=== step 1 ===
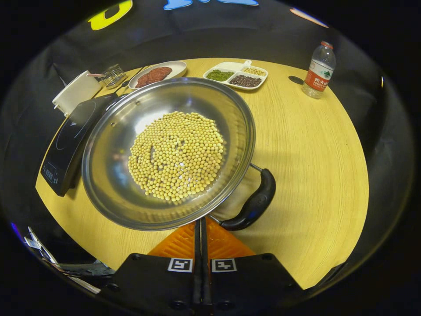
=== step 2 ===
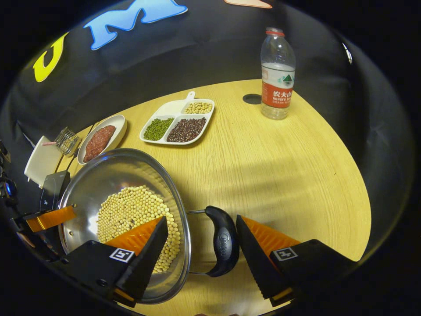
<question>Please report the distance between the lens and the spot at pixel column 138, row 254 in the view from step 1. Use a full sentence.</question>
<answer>The spot at pixel column 138, row 254 in the view from step 1 has a depth from the camera of 6.0 centimetres.</answer>
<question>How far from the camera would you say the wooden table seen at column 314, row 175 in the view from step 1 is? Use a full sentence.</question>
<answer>The range from the camera to the wooden table seen at column 314, row 175 in the view from step 1 is 18.8 centimetres.</answer>
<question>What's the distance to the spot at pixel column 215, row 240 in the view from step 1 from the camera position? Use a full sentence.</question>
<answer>The z-distance from the camera to the spot at pixel column 215, row 240 in the view from step 1 is 9.6 centimetres.</answer>
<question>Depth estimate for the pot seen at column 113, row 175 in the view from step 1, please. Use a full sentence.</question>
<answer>The camera is separated from the pot seen at column 113, row 175 in the view from step 1 by 19.1 centimetres.</answer>
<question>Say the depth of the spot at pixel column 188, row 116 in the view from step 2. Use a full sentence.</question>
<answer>The estimated depth of the spot at pixel column 188, row 116 in the view from step 2 from the camera is 29.9 centimetres.</answer>
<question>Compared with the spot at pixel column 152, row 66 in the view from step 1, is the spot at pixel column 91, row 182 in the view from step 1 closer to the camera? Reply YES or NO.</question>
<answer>YES</answer>
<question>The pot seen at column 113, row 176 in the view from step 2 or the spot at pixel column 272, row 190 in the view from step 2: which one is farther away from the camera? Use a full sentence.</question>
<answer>Of the pot seen at column 113, row 176 in the view from step 2 and the spot at pixel column 272, row 190 in the view from step 2, the one with the larger depth is the pot seen at column 113, row 176 in the view from step 2.</answer>
